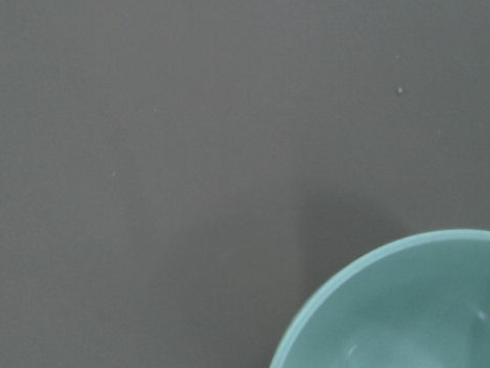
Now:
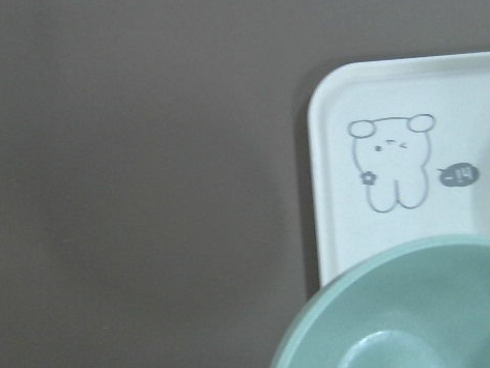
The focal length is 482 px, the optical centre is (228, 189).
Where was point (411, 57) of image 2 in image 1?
out of view
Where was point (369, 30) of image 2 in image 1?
out of view
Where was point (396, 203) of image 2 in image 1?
out of view
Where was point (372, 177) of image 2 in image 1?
out of view
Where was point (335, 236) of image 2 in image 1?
out of view
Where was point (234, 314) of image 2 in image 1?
out of view
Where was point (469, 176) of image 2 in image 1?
out of view
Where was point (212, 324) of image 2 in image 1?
out of view
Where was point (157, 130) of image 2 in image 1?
out of view
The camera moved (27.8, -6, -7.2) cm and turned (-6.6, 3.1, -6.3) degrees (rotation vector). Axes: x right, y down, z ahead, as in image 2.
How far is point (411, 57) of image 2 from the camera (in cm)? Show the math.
Match in image 1: out of view, so can't triangulate
Estimated depth ≈ 32.3 cm
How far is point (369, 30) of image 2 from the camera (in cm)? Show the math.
Match in image 1: out of view, so can't triangulate
Estimated depth ≈ 32.0 cm
